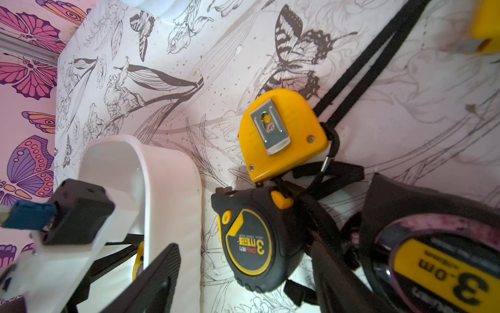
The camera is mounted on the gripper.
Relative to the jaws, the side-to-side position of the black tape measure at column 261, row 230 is 9 mm to the right.
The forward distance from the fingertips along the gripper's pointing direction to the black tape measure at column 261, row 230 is 17 mm.
